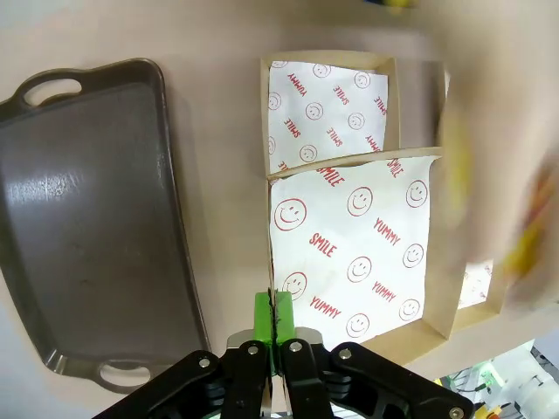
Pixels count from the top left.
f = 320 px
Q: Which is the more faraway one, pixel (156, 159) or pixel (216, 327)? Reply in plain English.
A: The more distant is pixel (216, 327).
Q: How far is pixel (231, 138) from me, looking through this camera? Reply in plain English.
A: Pixel (231, 138) sits about 0.311 m away.
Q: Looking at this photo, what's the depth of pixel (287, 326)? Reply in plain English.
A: The depth is 0.118 m.
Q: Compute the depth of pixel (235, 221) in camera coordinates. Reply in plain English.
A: Its depth is about 0.334 m.
